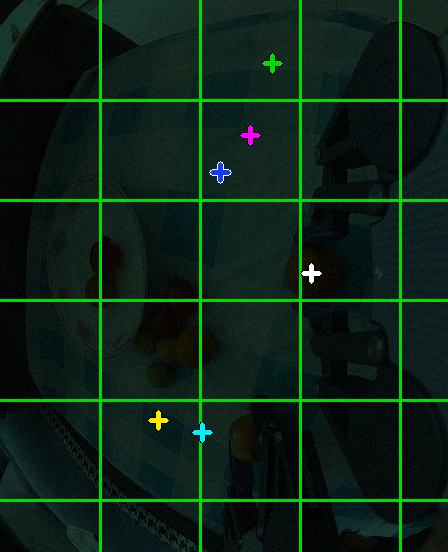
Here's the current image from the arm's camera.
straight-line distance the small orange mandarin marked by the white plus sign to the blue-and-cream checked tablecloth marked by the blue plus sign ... 11.2 cm
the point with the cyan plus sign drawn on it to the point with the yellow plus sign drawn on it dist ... 5.9 cm
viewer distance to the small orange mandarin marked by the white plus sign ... 12.9 cm
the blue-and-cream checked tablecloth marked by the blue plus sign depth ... 18.9 cm
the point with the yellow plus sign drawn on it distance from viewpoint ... 24.4 cm
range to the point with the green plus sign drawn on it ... 15.4 cm
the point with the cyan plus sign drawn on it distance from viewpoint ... 22.1 cm
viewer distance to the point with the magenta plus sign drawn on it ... 17.4 cm
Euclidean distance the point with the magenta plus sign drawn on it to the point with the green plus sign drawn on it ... 7.0 cm
